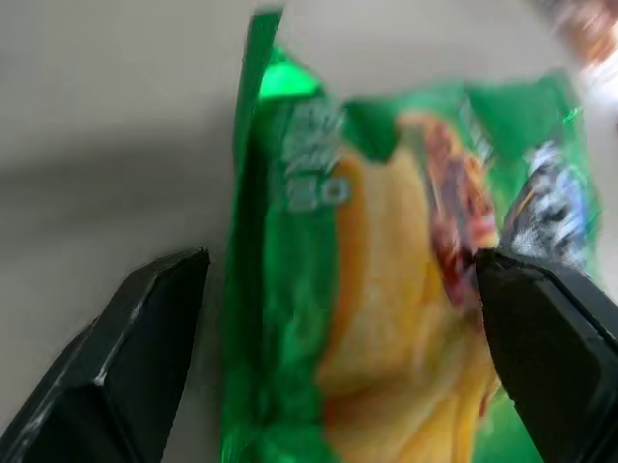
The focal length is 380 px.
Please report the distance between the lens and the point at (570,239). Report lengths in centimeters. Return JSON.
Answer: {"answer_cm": 13.1}
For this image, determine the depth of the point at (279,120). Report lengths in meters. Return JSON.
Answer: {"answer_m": 0.084}
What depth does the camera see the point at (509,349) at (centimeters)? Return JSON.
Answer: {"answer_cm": 8.0}
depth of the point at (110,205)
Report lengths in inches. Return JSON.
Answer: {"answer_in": 3.5}
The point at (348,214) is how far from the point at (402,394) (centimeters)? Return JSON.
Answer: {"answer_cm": 4.2}
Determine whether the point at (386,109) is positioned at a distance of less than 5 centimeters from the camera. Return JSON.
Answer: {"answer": false}
